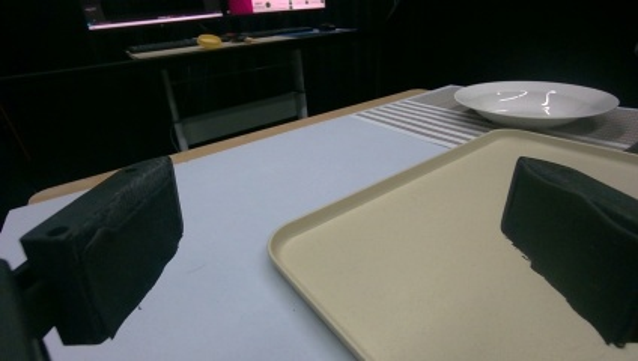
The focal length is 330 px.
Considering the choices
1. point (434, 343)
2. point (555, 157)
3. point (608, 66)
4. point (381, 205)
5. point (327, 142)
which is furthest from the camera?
point (608, 66)

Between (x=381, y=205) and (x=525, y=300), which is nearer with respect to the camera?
(x=525, y=300)

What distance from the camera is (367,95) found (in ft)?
7.12

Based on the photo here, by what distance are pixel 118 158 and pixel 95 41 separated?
1.747 ft

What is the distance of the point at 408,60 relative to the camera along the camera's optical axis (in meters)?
1.49

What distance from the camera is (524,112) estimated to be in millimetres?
523

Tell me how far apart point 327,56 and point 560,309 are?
192.4 cm

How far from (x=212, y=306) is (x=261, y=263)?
0.163ft

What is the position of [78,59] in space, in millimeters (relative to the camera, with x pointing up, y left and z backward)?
(489, 968, -1304)

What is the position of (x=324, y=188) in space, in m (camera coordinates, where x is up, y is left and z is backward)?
(-0.009, -0.006, -0.369)

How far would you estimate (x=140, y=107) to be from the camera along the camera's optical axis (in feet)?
5.11

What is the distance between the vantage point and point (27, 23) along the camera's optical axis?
3.979ft

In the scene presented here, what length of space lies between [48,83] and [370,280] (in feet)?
4.08

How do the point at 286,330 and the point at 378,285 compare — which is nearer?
the point at 286,330

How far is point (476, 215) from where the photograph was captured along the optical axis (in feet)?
0.97

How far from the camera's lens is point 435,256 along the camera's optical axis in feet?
0.83

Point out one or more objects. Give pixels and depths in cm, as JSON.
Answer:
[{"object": "plate", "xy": [537, 103], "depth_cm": 52.9}, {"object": "pale blue counter", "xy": [249, 187], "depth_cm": 38.5}, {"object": "placemat", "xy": [429, 119], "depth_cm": 54.2}, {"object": "tray", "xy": [422, 248], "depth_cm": 26.2}]

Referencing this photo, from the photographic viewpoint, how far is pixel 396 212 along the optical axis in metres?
0.31
